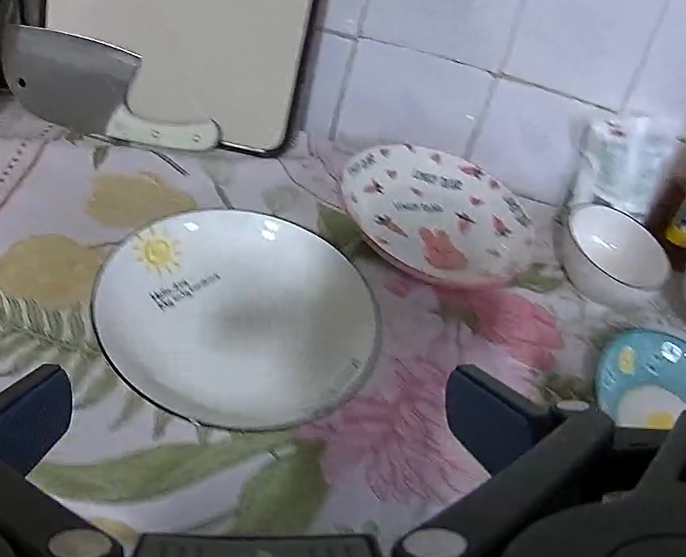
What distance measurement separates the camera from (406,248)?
55.5 cm

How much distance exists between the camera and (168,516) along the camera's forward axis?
33.8 cm

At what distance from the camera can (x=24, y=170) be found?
49.9 cm

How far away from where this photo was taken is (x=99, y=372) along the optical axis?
393mm

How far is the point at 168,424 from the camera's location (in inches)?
14.99

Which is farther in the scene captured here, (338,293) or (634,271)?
(634,271)

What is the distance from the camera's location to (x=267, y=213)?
0.546m

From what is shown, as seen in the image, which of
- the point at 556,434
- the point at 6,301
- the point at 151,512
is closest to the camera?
the point at 556,434

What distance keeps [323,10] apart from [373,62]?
7.5 cm

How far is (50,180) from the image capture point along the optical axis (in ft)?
1.647

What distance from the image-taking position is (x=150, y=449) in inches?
14.36

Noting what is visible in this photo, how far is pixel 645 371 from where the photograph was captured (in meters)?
0.512

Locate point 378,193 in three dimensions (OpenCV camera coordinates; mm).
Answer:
(36, -84, 595)

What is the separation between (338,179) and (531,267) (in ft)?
0.706

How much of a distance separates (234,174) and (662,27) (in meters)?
0.472

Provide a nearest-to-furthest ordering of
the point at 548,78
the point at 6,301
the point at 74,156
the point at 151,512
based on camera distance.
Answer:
the point at 151,512 → the point at 6,301 → the point at 74,156 → the point at 548,78

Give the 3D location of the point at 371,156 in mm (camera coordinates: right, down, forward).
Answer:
(30, -121, 600)

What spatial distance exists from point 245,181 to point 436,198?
0.637 ft

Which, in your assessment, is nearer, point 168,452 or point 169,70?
point 168,452

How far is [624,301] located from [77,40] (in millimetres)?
587

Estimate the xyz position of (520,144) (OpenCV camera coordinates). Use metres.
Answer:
(0.200, -0.144, 0.643)

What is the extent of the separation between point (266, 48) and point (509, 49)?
24.4 cm
